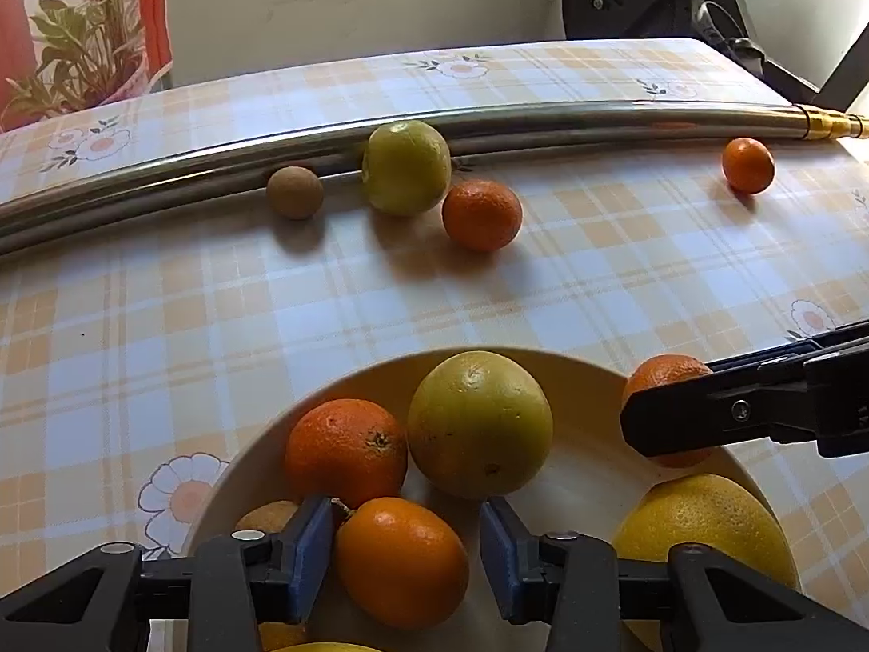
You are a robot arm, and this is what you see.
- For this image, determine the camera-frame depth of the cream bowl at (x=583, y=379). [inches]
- roughly 8.2 in
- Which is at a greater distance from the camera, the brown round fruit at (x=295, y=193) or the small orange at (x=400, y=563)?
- the brown round fruit
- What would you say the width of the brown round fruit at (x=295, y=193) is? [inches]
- roughly 1.1 in
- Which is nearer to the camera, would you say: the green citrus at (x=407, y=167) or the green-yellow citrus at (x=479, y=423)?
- the green-yellow citrus
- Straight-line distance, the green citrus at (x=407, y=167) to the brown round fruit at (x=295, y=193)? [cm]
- roughly 5.6 cm
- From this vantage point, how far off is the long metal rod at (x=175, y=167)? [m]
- roughly 0.279 m
